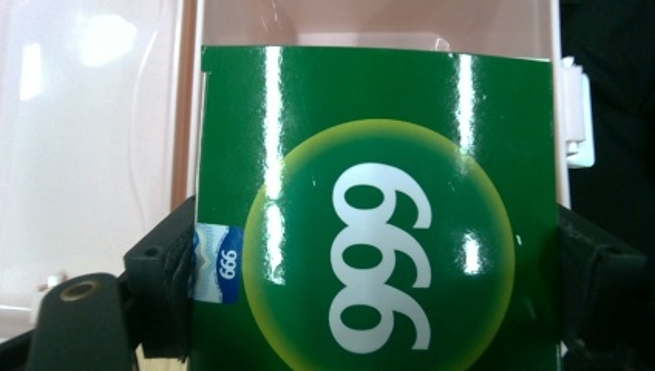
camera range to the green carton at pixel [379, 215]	3in.
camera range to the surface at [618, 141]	11in.
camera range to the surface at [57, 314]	2in.
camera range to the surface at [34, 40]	7in.
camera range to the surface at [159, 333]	3in.
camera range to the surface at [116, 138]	7in.
